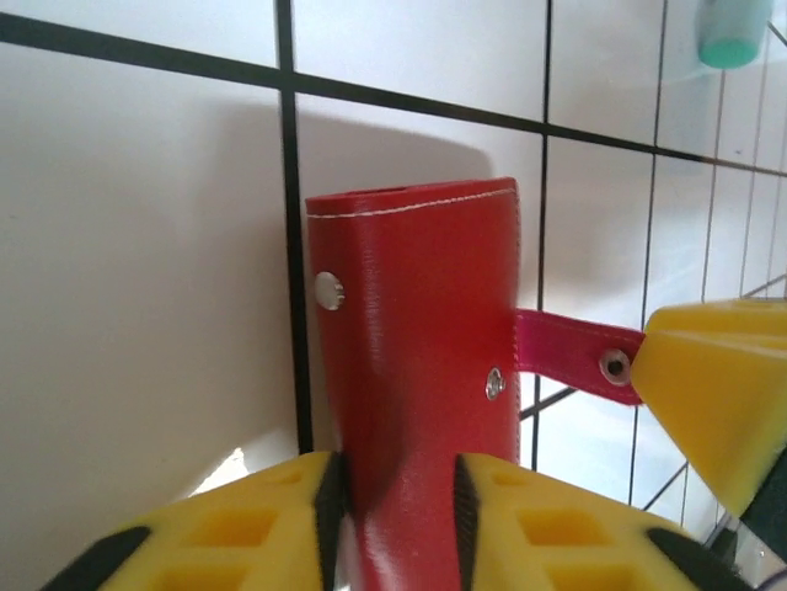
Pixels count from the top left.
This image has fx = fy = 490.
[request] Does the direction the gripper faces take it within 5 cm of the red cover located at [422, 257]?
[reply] yep
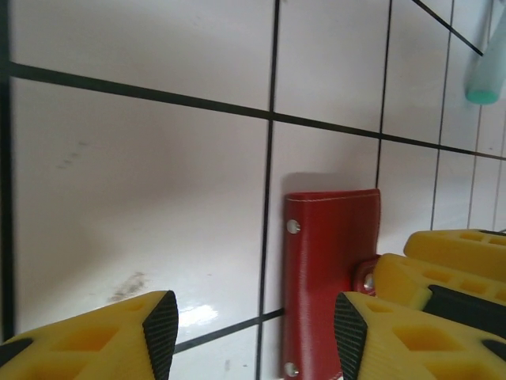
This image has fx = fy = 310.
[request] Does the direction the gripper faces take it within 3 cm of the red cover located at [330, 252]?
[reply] nope
